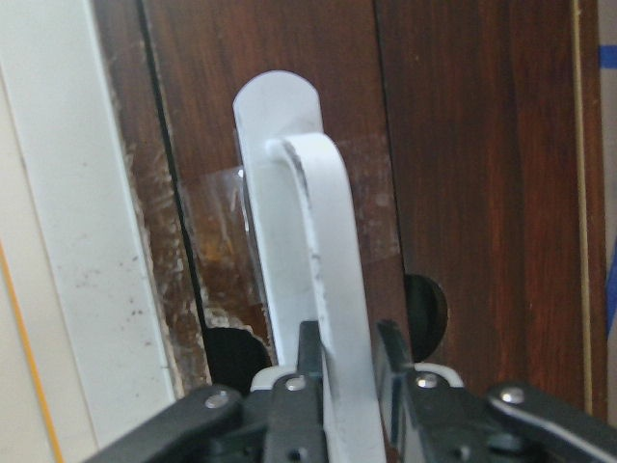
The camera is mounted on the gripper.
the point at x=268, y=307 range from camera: 159 mm.
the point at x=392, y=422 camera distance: 123 mm.
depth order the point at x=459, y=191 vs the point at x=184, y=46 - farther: The point at x=459, y=191.
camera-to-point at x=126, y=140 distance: 140 mm.
